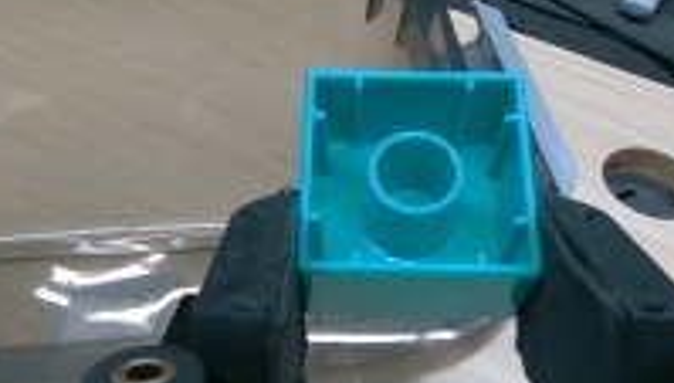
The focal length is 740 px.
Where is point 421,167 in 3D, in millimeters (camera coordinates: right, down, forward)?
(11, -3, 99)

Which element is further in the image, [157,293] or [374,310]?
[157,293]

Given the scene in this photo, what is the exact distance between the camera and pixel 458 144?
0.359 feet

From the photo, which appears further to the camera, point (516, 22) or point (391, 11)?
point (516, 22)

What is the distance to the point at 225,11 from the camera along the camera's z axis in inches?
10.29

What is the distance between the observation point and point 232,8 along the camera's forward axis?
10.24 inches

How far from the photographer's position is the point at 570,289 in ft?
0.267

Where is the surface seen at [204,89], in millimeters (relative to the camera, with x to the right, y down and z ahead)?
(-50, -38, 281)

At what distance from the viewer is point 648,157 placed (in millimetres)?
383

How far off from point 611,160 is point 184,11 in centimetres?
23.4

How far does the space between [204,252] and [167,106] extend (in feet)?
0.222

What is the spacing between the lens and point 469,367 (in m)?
0.286

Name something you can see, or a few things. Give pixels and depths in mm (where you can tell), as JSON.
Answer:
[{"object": "teal block", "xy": [414, 205]}, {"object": "bin", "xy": [59, 52], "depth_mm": 265}]

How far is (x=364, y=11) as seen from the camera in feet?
0.846

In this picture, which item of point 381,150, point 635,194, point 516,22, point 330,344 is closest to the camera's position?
point 381,150

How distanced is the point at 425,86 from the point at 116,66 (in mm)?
198

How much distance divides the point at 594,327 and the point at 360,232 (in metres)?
0.035

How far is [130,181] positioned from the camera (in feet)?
1.007
